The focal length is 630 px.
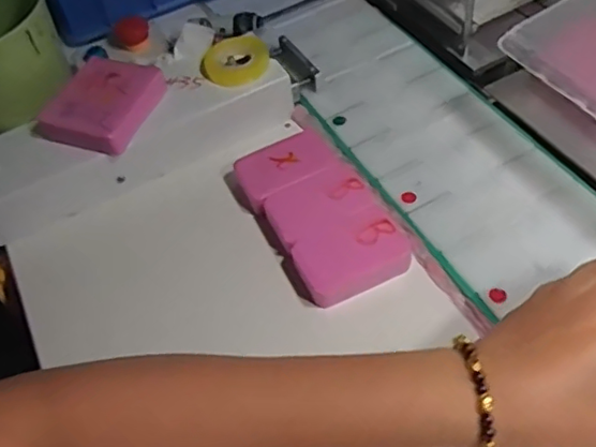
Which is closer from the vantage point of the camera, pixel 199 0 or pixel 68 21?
pixel 68 21

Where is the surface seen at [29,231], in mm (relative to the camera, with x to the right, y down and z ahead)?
(-208, 6, 481)

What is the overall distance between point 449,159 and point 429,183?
28mm

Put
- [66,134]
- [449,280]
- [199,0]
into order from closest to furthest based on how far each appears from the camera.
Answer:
[449,280] → [66,134] → [199,0]

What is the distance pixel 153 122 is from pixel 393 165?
185 mm

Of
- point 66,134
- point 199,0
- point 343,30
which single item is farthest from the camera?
point 199,0

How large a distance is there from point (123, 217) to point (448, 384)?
1.016 feet

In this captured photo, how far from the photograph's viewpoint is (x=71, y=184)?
46.9cm

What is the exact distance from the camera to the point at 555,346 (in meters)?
0.298

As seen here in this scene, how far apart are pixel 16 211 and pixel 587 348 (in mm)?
387

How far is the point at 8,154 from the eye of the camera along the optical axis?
1.562 feet

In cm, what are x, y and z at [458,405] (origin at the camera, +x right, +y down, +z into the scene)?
(7.3, 8.4, 29.3)

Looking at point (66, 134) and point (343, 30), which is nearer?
point (66, 134)

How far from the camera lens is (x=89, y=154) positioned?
46.0cm

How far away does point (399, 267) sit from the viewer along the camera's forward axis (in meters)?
0.416

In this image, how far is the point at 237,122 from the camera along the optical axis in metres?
0.508

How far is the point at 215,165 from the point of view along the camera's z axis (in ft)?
1.696

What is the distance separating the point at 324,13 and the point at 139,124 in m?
0.238

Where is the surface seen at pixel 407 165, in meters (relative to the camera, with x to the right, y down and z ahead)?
(0.082, -0.043, 0.476)

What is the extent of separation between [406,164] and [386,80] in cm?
9.4

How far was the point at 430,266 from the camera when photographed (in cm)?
42.3

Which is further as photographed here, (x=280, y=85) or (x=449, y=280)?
(x=280, y=85)

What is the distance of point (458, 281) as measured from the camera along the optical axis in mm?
409
